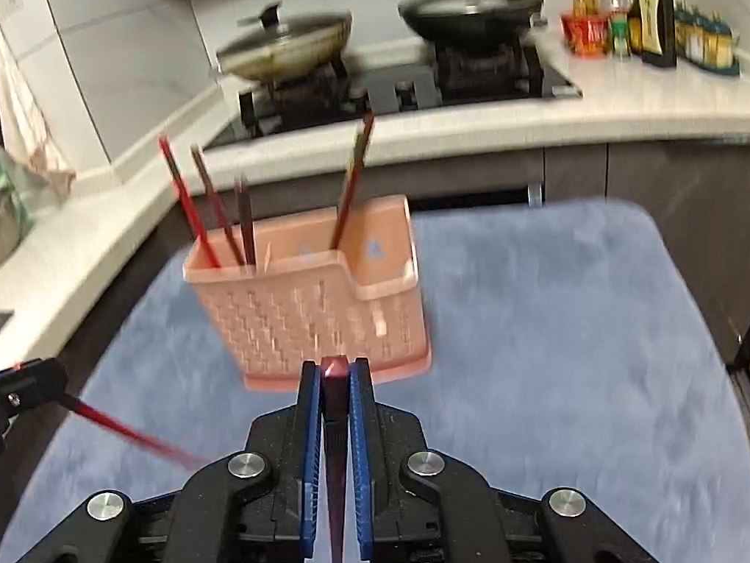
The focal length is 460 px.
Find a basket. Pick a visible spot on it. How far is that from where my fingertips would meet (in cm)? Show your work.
Where the fingertips would meet: at (340, 389), depth ≈ 12.9 cm
Basket: at (311, 302), depth ≈ 35.4 cm
Forward = object depth − fingertip depth = 35.4 − 12.9 = 22.5 cm
Right of the fingertips ≈ -2.1 cm
Down from the fingertips ≈ -0.7 cm
Total distance = √(forward² + right² + down²) = √(22.5² + (-2.1)² + (-0.7)²) = 22.6 cm
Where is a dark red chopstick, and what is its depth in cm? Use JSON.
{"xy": [184, 199], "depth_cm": 38.4}
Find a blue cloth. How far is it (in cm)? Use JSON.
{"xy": [576, 368], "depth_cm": 35.4}
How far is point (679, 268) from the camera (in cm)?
75.9
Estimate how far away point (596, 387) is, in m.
0.332
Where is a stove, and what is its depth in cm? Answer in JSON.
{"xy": [331, 96], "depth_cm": 96.7}
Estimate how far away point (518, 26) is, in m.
0.736
